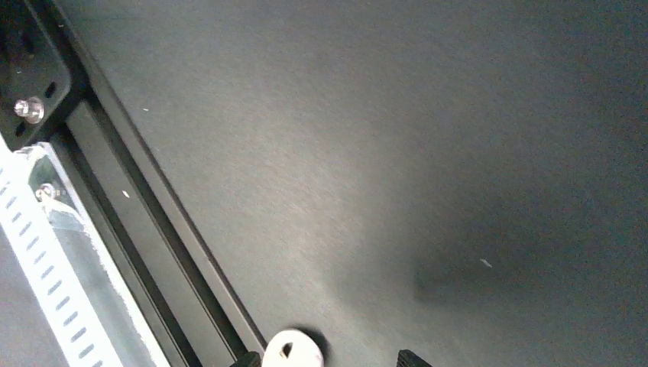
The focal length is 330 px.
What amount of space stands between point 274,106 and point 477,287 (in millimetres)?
114

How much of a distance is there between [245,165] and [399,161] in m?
0.072

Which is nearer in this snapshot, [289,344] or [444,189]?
[444,189]

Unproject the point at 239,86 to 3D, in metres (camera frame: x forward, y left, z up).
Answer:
(0.159, 0.039, 0.047)

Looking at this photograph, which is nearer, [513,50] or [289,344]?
[513,50]

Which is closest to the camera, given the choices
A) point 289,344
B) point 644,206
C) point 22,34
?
point 644,206

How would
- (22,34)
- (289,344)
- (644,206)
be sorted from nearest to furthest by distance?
1. (644,206)
2. (289,344)
3. (22,34)

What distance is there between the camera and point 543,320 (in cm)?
11.9

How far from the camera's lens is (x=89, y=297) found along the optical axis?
194 mm

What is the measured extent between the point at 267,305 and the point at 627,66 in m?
0.167

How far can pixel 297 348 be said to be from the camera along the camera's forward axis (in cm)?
14.8

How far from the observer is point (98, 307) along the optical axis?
192mm

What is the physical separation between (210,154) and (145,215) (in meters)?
0.053

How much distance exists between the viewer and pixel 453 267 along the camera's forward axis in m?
0.129

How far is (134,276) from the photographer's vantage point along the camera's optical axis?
0.600 ft

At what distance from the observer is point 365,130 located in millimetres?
139

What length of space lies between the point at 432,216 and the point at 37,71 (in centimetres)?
23.1

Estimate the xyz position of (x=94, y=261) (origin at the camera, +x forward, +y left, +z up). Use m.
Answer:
(0.192, 0.132, -0.045)

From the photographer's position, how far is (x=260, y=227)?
157 millimetres

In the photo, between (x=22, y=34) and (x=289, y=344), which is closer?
(x=289, y=344)

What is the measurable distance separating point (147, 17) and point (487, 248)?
20.1 cm

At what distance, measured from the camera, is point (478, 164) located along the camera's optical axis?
0.125 metres

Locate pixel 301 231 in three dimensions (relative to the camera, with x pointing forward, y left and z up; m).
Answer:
(0.150, 0.009, -0.021)
